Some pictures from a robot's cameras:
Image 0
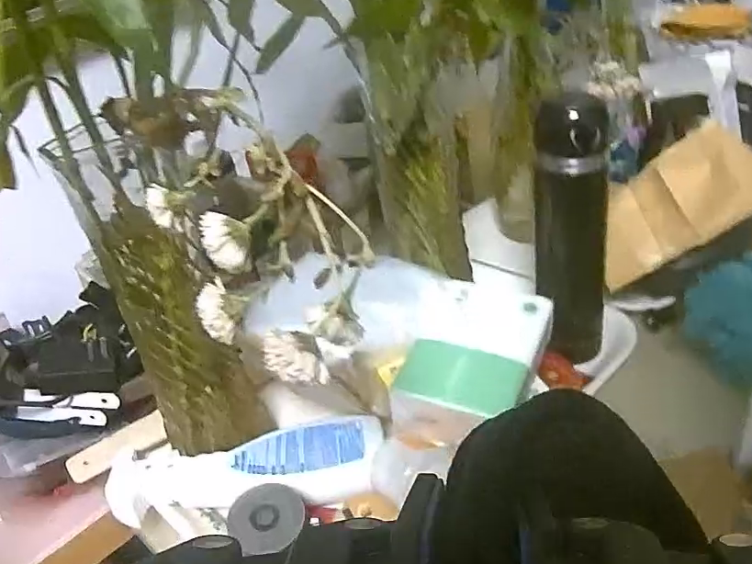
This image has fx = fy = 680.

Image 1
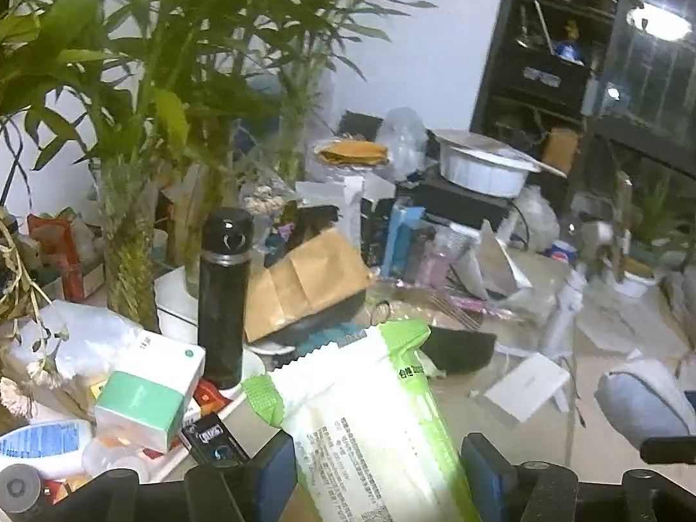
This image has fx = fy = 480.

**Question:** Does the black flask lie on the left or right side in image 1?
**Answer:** left

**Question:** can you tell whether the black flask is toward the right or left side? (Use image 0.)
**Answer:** right

